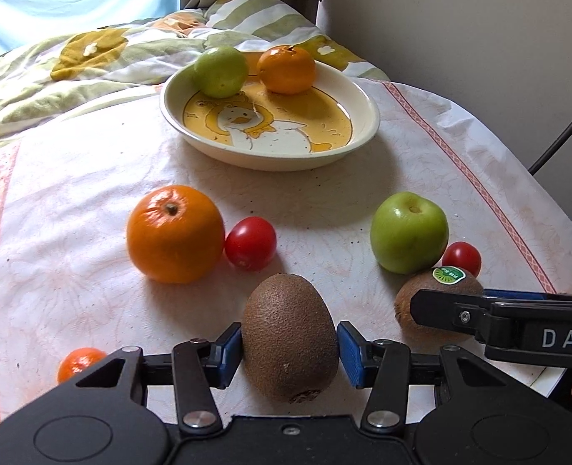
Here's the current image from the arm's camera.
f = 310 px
### Is the camera closer to pixel (397, 328) than to the cloth at pixel (87, 169)? Reply YES or NO.
YES

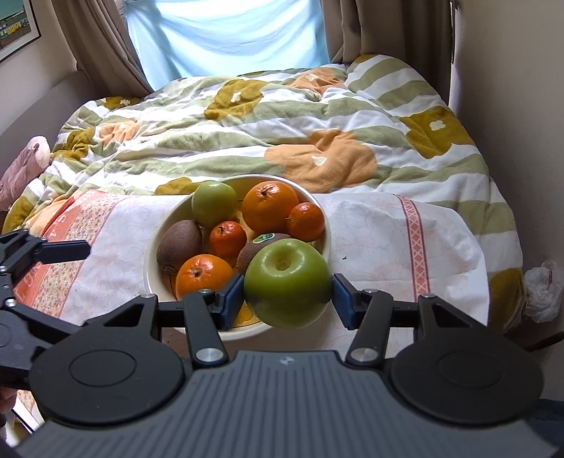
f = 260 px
### Is the camera closer to the striped quilt at pixel (282, 116) than to the blue sheet at pixel (229, 35)? Reply YES or NO.
YES

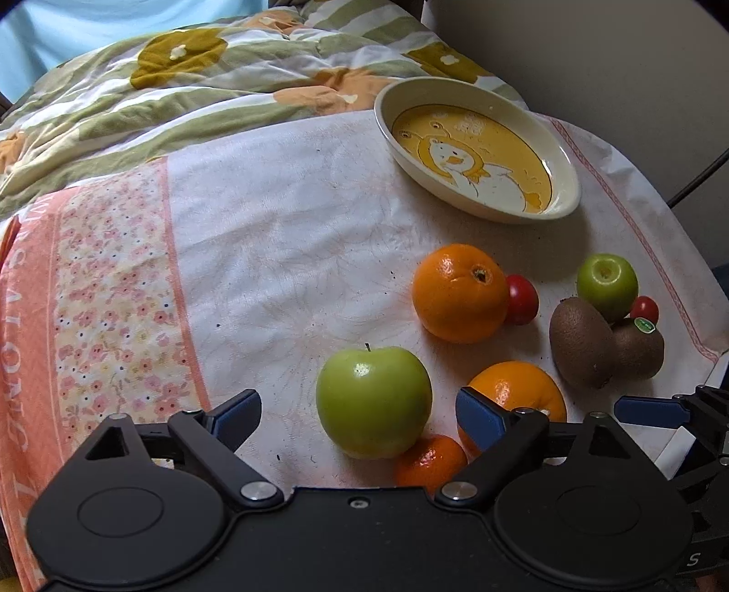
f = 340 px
### Is the camera closer to the white cloth at pixel (283, 219) than to the green apple at pixel (374, 401)? Reply YES or NO.
NO

